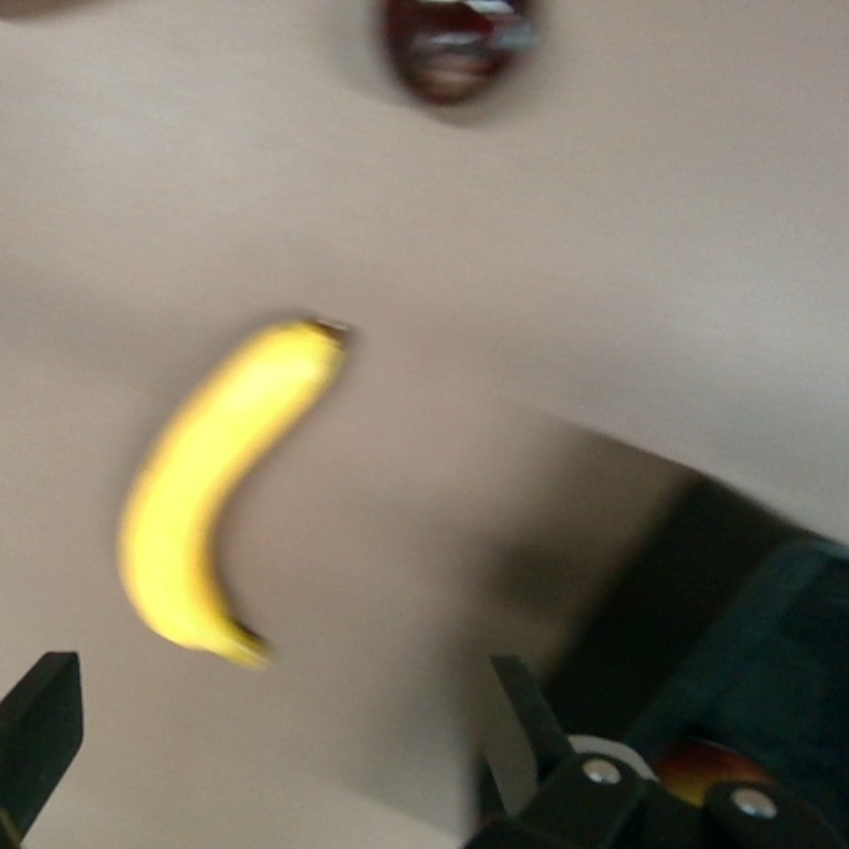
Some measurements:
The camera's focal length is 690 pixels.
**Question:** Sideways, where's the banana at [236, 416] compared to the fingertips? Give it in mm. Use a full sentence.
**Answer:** The lateral shift required before the jaws line up with the banana at [236, 416] is 30 millimeters to the left.

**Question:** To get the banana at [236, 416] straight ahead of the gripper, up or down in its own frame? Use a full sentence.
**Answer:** For pointing at the banana at [236, 416], the required vertical shift in the end effector's frame is up.

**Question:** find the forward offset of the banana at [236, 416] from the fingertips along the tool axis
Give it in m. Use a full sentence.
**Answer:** The approach depth from the fingertips to the banana at [236, 416] is about 0.150 meters.

